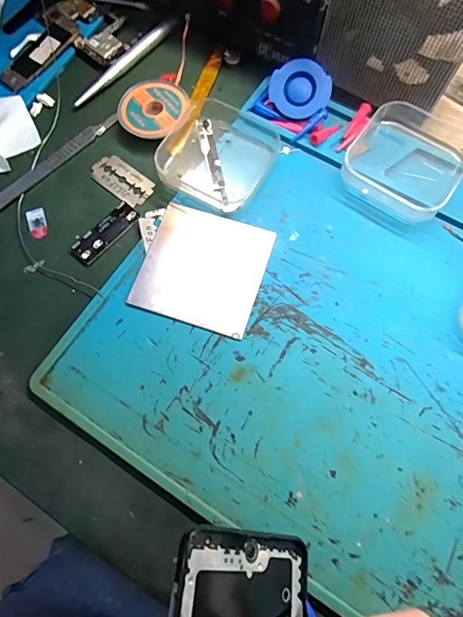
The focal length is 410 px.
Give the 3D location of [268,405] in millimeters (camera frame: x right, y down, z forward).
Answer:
(19, 50, 208)

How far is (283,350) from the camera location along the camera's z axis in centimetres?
21.7

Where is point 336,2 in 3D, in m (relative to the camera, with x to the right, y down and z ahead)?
(0.058, -0.169, 0.225)

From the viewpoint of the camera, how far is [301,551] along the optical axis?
0.599 feet

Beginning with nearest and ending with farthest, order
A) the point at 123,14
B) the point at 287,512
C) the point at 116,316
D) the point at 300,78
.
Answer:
the point at 287,512, the point at 116,316, the point at 300,78, the point at 123,14

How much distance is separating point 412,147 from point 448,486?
0.19m

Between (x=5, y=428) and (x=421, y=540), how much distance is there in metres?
0.21

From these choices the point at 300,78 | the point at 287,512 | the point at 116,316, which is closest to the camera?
the point at 287,512

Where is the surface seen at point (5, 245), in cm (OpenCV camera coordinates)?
(-13.3, -3.7, 24.0)

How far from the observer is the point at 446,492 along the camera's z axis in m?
0.19

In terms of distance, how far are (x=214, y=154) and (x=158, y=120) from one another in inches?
1.63

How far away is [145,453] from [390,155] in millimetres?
224

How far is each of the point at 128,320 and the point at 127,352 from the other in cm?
1.8

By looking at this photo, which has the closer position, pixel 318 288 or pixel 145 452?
pixel 145 452

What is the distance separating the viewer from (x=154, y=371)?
0.700 feet

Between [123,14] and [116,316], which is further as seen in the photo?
[123,14]

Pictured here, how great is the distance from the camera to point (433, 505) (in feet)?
0.63

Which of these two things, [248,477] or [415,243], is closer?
[248,477]

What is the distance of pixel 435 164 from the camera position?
0.816ft

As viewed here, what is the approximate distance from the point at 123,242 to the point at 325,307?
12.3cm

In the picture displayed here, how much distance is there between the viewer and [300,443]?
0.20 meters

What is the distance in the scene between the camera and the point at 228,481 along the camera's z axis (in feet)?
0.64

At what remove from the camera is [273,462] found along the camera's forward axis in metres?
0.20
